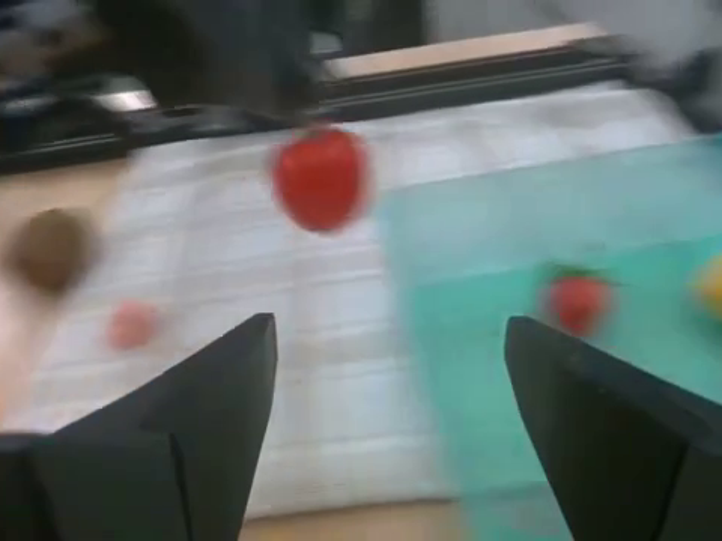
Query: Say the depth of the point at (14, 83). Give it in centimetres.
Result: Depth: 14.6 centimetres.
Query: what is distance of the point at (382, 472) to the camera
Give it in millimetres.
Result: About 223 millimetres from the camera.
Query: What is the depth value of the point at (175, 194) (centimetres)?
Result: About 41.9 centimetres.
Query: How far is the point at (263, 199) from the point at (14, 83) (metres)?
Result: The distance is about 0.255 metres.
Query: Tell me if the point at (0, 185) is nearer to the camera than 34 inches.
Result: yes
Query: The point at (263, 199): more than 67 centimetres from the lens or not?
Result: no
